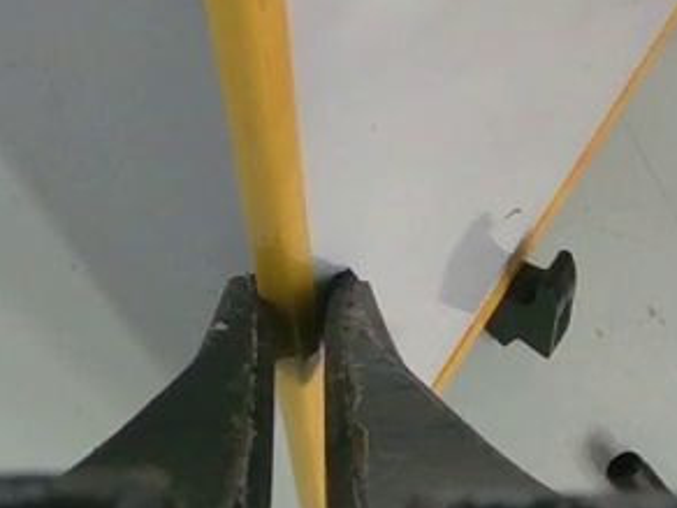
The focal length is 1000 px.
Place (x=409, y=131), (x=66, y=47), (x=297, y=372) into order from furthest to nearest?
(x=66, y=47), (x=409, y=131), (x=297, y=372)

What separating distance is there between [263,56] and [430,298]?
0.109 meters

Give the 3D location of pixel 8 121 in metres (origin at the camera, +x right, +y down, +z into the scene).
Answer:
(-0.072, -0.029, 0.214)

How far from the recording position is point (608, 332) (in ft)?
0.994

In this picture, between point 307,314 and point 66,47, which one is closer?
point 307,314

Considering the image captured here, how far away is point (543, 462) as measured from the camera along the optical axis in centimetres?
28.4

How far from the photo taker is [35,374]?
0.696ft

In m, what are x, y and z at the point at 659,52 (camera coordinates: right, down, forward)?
(0.107, -0.068, 0.331)

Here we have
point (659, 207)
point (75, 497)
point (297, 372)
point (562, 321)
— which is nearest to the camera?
point (75, 497)

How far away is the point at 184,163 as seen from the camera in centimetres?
23.6

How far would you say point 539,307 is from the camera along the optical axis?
10.31 inches

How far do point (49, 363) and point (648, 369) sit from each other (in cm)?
18.4

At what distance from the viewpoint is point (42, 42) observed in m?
0.220

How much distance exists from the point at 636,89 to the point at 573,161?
0.057 metres

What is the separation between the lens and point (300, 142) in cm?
11.7

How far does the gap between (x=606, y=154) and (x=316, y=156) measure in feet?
0.685

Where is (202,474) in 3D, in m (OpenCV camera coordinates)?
(-0.011, 0.017, 0.080)

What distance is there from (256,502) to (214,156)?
0.577ft

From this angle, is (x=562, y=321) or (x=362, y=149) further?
(x=562, y=321)

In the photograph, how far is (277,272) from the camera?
128mm

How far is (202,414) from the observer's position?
0.094 m

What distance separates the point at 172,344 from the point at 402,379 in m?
0.134
